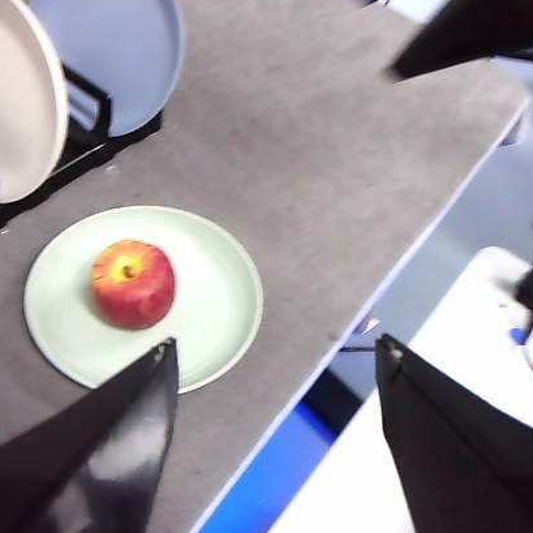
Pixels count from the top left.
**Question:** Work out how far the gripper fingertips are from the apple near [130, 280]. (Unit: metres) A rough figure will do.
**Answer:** 0.37 m

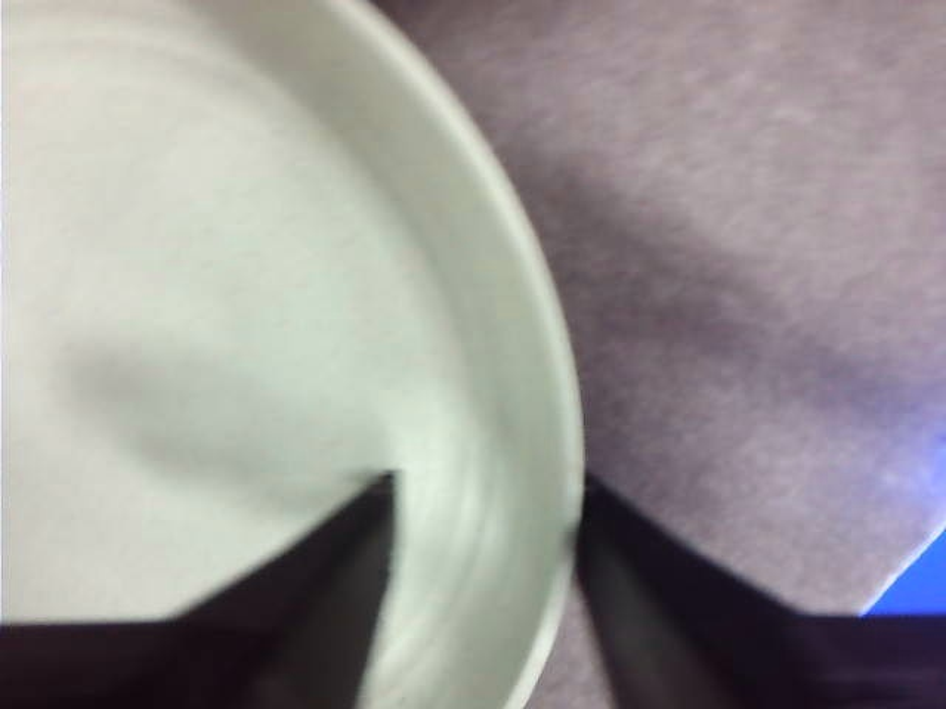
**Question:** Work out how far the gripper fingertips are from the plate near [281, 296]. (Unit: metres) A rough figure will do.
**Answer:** 0.05 m

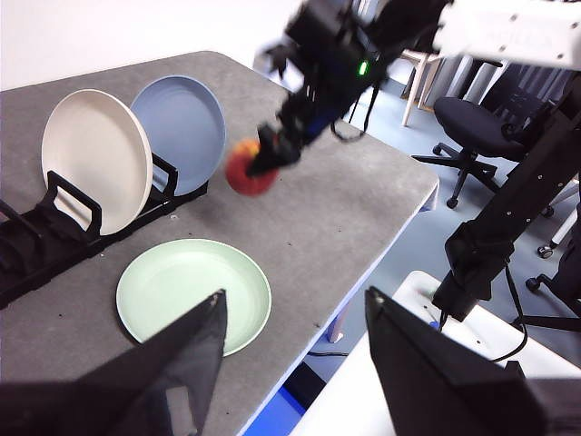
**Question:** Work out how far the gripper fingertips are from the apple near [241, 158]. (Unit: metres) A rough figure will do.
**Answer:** 0.45 m

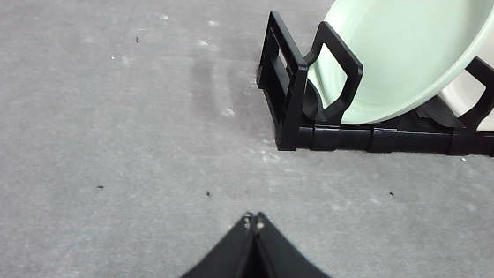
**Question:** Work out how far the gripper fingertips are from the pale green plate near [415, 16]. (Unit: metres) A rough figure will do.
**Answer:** 0.31 m

